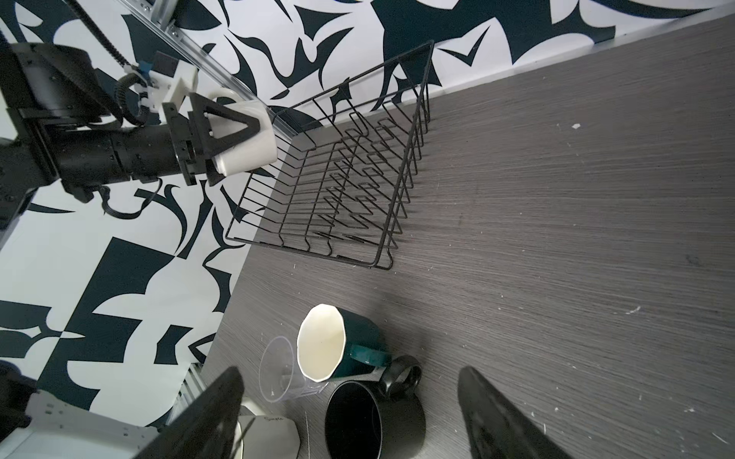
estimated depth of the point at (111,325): 590 millimeters.
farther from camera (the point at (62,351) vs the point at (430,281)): The point at (62,351).
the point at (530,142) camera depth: 359 millimeters.
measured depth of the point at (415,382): 318 millimeters.
